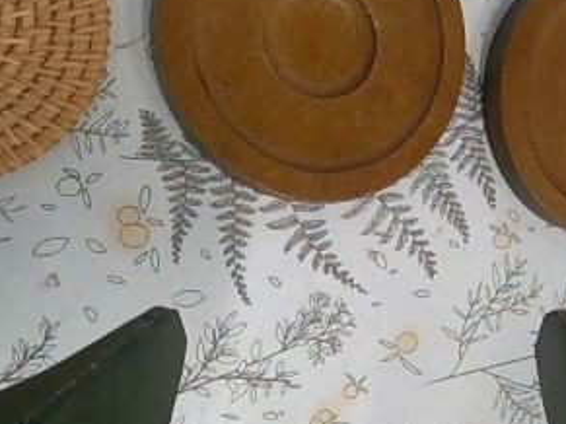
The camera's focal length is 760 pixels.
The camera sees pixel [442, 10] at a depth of 26.4 centimeters.
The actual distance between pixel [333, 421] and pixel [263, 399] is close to 2.8 centimeters.
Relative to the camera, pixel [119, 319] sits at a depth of 24.3 centimeters.
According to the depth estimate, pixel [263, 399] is 25.9 centimeters from the camera.
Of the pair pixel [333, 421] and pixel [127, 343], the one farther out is pixel [333, 421].
